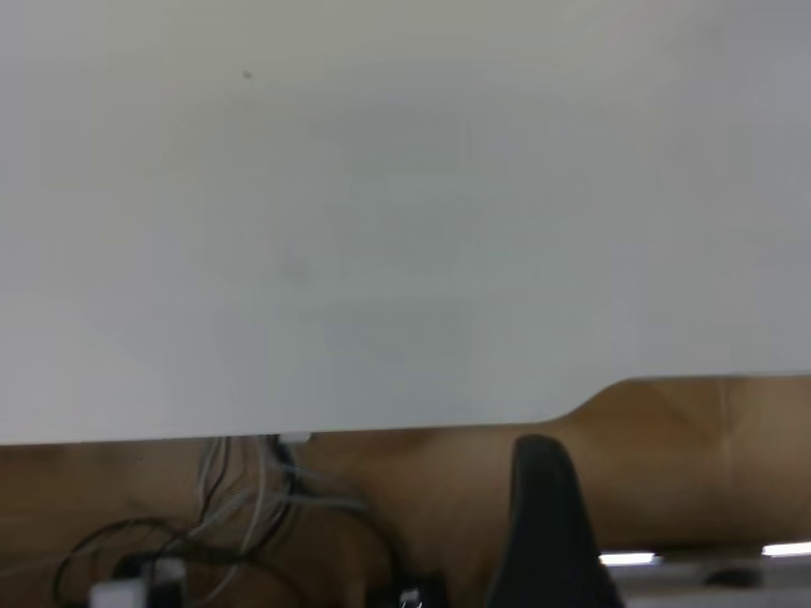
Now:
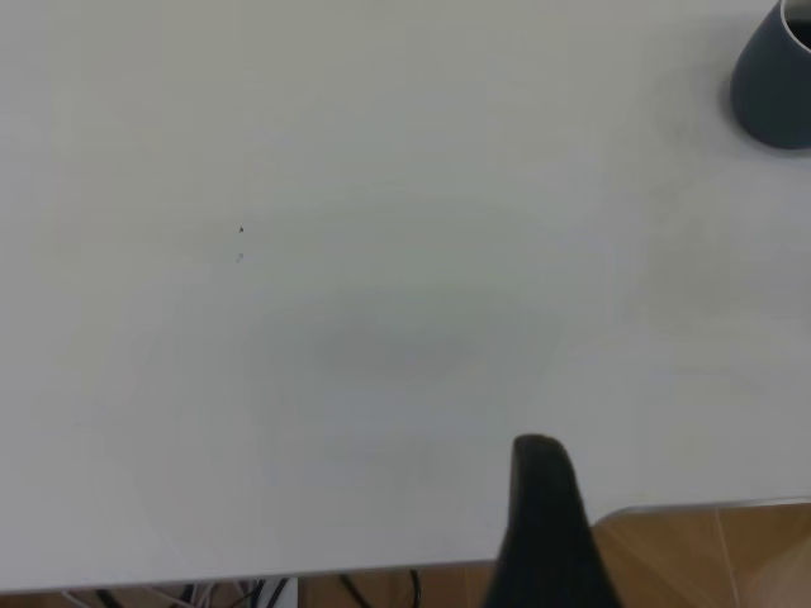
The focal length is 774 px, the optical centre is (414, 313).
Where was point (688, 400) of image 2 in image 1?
[704, 272]
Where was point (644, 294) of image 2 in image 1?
[671, 157]
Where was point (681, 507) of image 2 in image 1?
[684, 377]
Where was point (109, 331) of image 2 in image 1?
[116, 187]
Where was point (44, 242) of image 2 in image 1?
[38, 87]
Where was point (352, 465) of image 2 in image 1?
[366, 332]
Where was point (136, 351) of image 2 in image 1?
[145, 210]
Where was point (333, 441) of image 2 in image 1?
[347, 308]
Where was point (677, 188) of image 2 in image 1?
[719, 34]
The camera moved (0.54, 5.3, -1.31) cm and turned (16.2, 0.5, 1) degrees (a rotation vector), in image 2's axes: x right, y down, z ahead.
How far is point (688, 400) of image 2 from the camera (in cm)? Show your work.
In image 1: (704, 272)
Lens distortion: small
With the camera's turn undone = (704, 272) rotated by (-16.2, -0.5, -1) degrees = (704, 489)
Parallax in y = 489 - 400 = 89 px
Pixels from centre = 489 - 313 = 176 px
Depth = (focal length * move down - pixels from centre * move ahead) / parallax = (774 * 5.3 - 176 * (-1.31)) / 89 = (4102.2 - (-230.56)) / 89 = 4332.76 / 89 = 48.7 cm
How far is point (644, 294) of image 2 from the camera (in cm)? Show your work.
In image 1: (671, 157)
Lens distortion: small
With the camera's turn undone = (671, 157) rotated by (-16.2, -0.5, -1) degrees = (658, 374)
Parallax in y = 374 - 294 = 80 px
Pixels from centre = 374 - 313 = 61 px
Depth = (focal length * move down - pixels from centre * move ahead) / parallax = (774 * 5.3 - 61 * (-1.31)) / 80 = (4102.2 - (-79.91)) / 80 = 4182.11 / 80 = 52.3 cm
